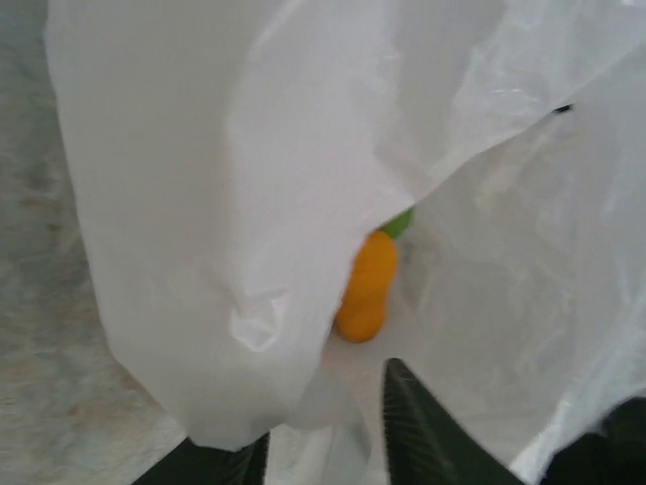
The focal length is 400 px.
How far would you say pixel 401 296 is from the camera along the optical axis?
0.38 m

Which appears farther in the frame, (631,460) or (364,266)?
(631,460)

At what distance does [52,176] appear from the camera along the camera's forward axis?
21.7 centimetres

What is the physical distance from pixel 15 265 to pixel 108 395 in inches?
3.10

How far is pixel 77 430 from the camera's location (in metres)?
0.18

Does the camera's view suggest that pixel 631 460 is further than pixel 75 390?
Yes

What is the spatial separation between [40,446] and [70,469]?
0.02 metres

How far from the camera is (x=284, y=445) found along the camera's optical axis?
249mm

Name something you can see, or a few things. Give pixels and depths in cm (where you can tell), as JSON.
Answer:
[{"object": "orange fruit", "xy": [366, 288], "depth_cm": 28.3}, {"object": "green fruit", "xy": [401, 221]}]

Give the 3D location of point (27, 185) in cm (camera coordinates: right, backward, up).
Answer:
(-15.6, -20.8, 3.1)

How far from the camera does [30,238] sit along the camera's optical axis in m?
0.20

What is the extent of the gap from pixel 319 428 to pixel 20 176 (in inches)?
9.27

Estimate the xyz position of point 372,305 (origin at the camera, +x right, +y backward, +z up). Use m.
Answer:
(0.038, -0.293, -0.045)

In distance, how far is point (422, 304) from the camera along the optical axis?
0.40 metres

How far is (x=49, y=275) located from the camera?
0.656 ft

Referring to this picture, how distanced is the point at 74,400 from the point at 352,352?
19.2 centimetres

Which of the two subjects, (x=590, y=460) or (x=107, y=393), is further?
(x=590, y=460)

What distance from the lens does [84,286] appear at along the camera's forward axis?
20.8 cm
